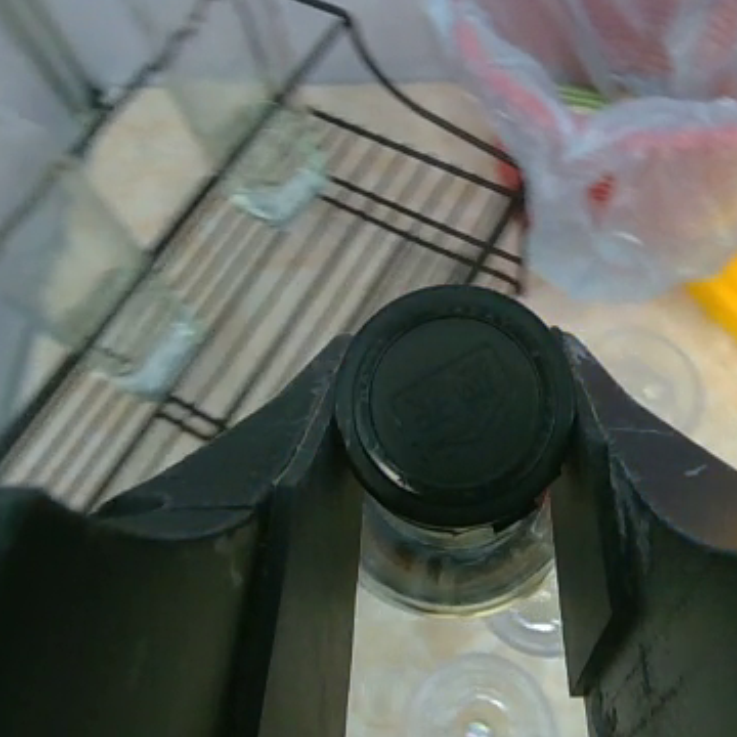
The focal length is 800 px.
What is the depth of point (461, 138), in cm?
70.1
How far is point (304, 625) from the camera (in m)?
0.083
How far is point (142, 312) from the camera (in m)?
0.408
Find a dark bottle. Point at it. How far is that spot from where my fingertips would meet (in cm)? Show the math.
Where the fingertips would meet: at (459, 354), depth ≈ 14.9 cm
Dark bottle: at (453, 410), depth ≈ 10.1 cm
Forward = object depth − fingertip depth = 10.1 − 14.9 = -4.8 cm
Right of the fingertips ≈ -0.1 cm
Down from the fingertips ≈ 0.1 cm
Distance = √(forward² + right² + down²) = √((-4.8)² + (-0.1)² + 0.1²) = 4.8 cm
